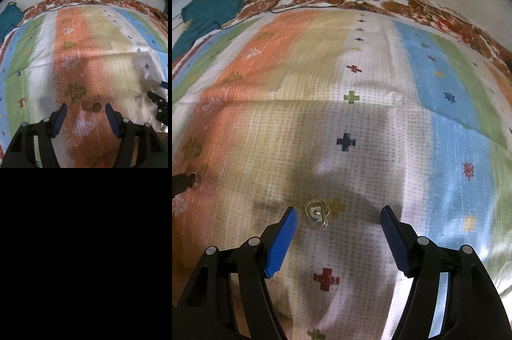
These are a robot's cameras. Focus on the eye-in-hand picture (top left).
The depth at the point at column 107, row 43 is 0.184 m.
Of the point at column 105, row 144 and the patterned cloth at pixel column 32, row 72, the more distant from the viewpoint is the patterned cloth at pixel column 32, row 72.
As far as I can tell, the point at column 94, row 45 is 0.183 m from the camera.
Measured in 3D, the distance from the point at column 132, row 86 to the patterned cloth at pixel column 32, row 72 is 0.232 m.
